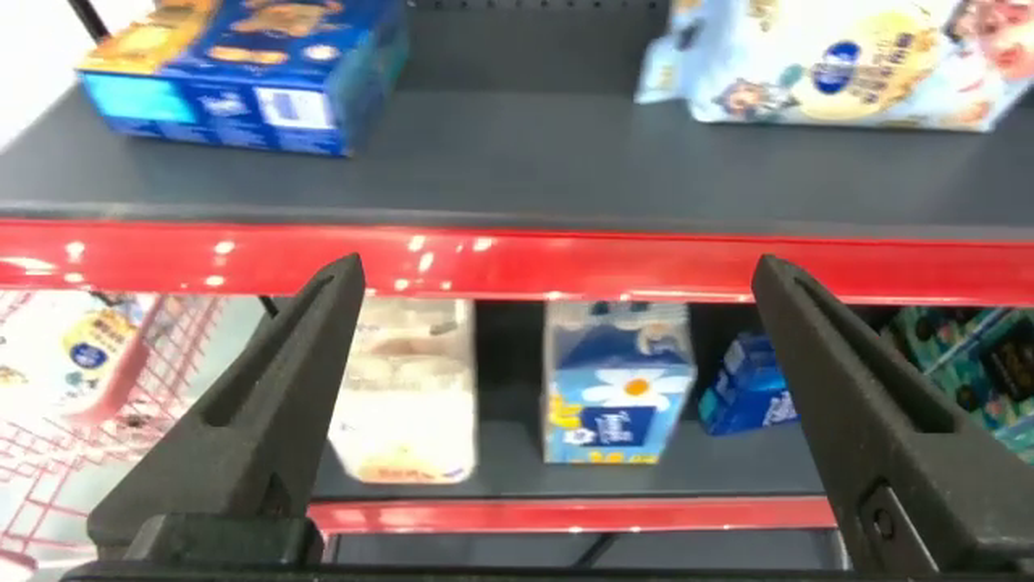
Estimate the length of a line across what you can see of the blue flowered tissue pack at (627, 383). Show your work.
Physical span ≈ 14.0 cm
Opposite edges: (546, 383), (692, 383)
Span in the image = 692 − 546 = 146 px
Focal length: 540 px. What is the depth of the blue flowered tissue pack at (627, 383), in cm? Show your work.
Distance from the camera = focal length × physical span ÷ span in the image = 540 × 14.0 ÷ 146 = 51.8 cm
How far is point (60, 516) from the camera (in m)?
0.961
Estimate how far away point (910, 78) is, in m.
0.340
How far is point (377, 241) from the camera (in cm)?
29.4
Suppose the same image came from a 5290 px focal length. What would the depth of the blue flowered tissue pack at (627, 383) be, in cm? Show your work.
Distance from the camera = focal length × physical span ÷ span in the image = 5290 × 14.0 ÷ 146 = 507.3 cm
